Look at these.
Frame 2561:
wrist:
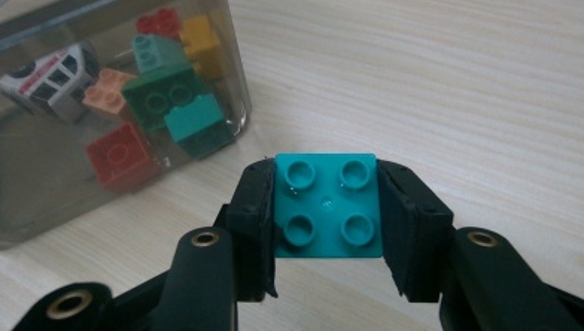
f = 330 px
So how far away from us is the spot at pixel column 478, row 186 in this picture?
19.1 cm
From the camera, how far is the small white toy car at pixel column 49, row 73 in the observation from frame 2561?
11.2 cm
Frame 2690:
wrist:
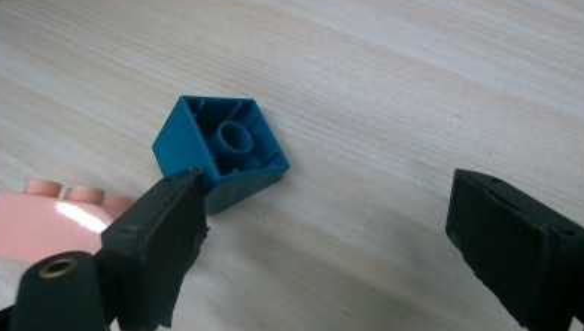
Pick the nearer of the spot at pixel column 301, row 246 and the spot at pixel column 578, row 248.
the spot at pixel column 578, row 248
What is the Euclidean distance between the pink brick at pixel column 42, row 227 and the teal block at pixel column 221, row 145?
5.7 cm
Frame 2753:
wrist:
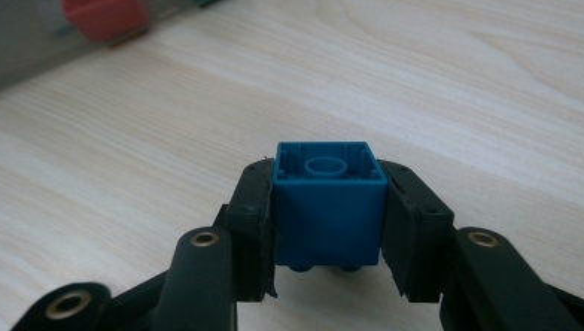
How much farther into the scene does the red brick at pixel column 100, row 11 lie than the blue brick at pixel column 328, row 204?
6.2 cm
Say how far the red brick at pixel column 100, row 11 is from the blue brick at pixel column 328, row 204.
14.2 cm
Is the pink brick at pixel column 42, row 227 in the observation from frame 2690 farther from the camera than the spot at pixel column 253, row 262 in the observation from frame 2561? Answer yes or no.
yes
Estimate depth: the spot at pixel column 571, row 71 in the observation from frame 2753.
14.6 cm
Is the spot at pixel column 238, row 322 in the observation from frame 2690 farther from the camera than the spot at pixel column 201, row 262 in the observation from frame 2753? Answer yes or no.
yes
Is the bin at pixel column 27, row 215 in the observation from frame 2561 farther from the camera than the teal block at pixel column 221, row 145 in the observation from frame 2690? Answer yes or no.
yes
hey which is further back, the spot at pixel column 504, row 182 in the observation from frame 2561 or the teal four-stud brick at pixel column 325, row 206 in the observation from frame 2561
the spot at pixel column 504, row 182 in the observation from frame 2561
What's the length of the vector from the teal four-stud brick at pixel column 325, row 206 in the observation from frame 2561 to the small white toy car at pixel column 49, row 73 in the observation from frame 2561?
10.5 cm
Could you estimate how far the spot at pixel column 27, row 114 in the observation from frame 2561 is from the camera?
12.5 cm
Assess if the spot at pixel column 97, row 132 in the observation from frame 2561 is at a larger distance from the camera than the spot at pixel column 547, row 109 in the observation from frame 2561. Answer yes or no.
no
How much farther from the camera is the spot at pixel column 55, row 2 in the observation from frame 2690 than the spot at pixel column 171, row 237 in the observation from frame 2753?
2.7 cm
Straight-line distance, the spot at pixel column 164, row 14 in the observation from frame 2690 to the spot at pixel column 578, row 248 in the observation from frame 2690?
17.0 cm
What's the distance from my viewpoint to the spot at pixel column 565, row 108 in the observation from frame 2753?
14.0 cm
